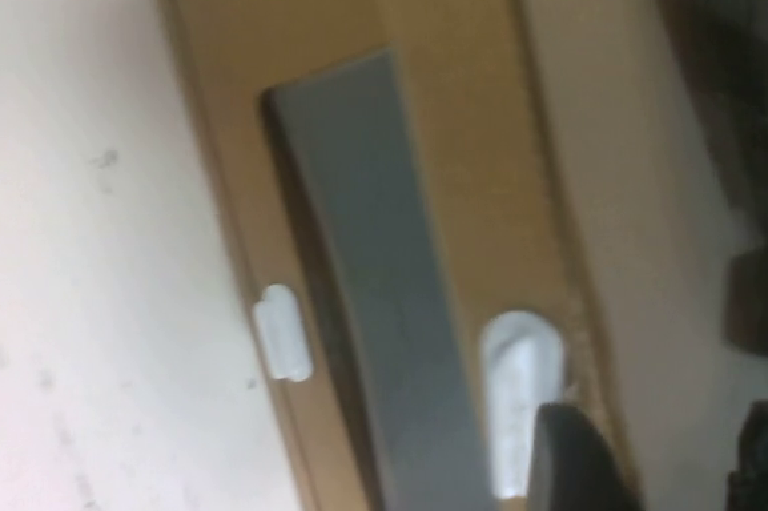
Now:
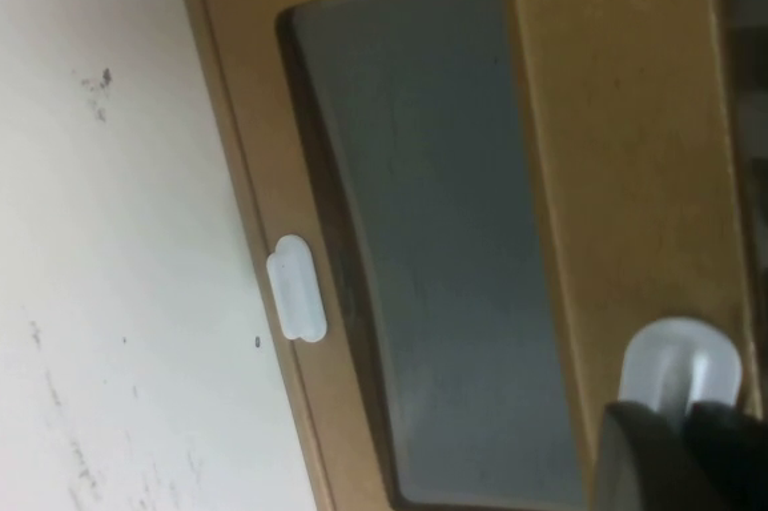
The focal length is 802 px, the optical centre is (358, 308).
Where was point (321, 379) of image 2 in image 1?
[309, 416]
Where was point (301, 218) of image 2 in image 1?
[285, 269]
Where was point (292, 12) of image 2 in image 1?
[272, 92]
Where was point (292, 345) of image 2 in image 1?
[281, 385]
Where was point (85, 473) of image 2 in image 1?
[91, 504]
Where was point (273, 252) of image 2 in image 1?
[260, 299]
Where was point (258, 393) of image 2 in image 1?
[252, 431]
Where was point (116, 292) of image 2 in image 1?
[117, 340]
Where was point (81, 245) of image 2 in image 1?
[85, 299]
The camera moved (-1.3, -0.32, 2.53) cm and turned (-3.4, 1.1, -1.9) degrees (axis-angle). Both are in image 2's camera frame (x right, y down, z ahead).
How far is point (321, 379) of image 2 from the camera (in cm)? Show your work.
Match in image 1: (309, 416)
Lens distortion: small
Without the rotation = (309, 416) rotated by (3.4, -1.1, 1.9) degrees = (291, 366)
Parallax in x = 291 - 321 = -30 px
Pixels from centre = 291 - 358 = -67 px
Depth = (focal length * move right - pixels from centre * move ahead) / parallax = (802 * (-1.3) - (-67) * 2.53) / (-30) = (-1042.6 - (-169.51)) / (-30) = -873.09 / (-30) = 29.1 cm
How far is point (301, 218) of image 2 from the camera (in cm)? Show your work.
Match in image 1: (285, 269)
Lens distortion: small
Without the rotation = (285, 269) rotated by (3.4, -1.1, 1.9) degrees = (271, 218)
Parallax in x = 271 - 301 = -30 px
Pixels from centre = 271 - 358 = -87 px
Depth = (focal length * move right - pixels from centre * move ahead) / parallax = (802 * (-1.3) - (-87) * 2.53) / (-30) = (-1042.6 - (-220.11)) / (-30) = -822.49 / (-30) = 27.4 cm
